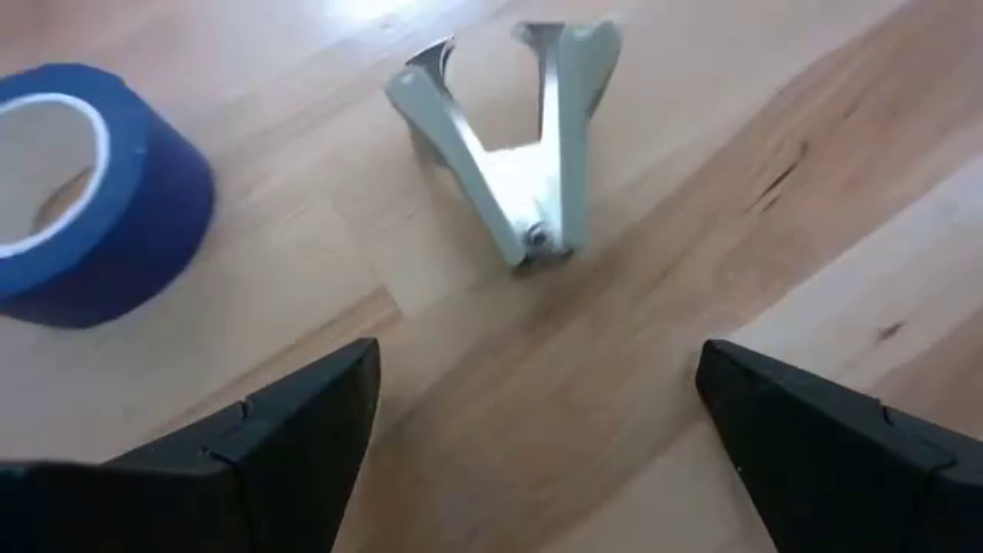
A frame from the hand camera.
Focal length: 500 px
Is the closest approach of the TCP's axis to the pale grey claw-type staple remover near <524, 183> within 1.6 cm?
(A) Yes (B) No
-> (B) No
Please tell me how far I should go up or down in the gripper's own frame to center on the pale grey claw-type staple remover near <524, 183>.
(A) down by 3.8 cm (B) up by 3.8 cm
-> (B) up by 3.8 cm
